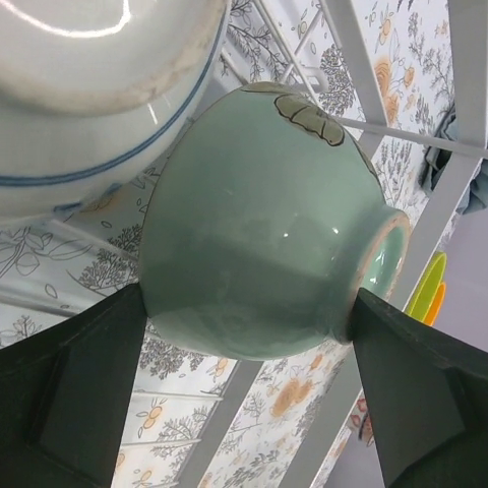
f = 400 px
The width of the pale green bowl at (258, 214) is 7.2 centimeters.
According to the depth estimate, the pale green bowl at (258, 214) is 11.2 centimeters from the camera.
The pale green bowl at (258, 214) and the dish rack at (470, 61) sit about 11.3 centimeters from each other.
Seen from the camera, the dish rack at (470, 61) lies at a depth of 15.4 centimeters.
